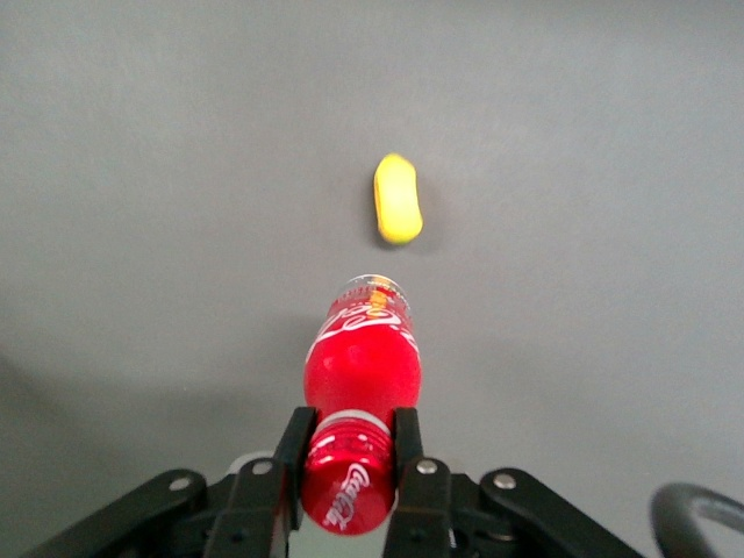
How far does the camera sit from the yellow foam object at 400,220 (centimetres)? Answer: 42.0
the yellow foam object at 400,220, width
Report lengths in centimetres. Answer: 3.8
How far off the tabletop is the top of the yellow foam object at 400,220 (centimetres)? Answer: 4.9
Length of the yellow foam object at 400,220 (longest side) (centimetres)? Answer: 8.8
